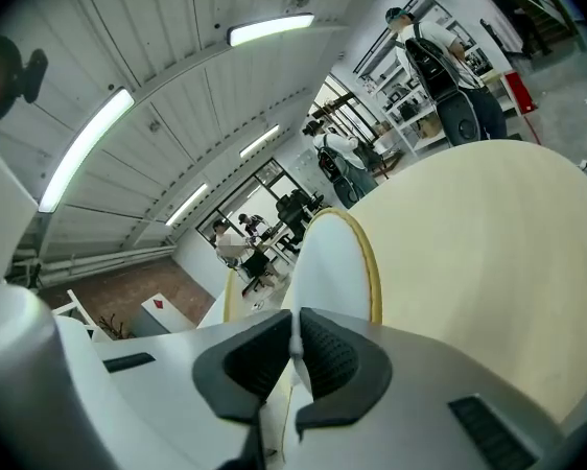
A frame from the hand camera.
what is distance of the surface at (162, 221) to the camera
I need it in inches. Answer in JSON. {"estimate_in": 135.0}
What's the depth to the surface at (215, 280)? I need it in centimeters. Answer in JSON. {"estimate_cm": 473.0}
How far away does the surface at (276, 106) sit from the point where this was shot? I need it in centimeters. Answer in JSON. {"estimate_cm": 326.2}
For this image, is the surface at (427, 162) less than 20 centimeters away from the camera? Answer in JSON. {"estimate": false}
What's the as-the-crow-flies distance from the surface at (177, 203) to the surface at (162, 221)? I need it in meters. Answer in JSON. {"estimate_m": 0.653}
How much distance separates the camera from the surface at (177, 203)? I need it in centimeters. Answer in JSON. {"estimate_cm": 344.6}
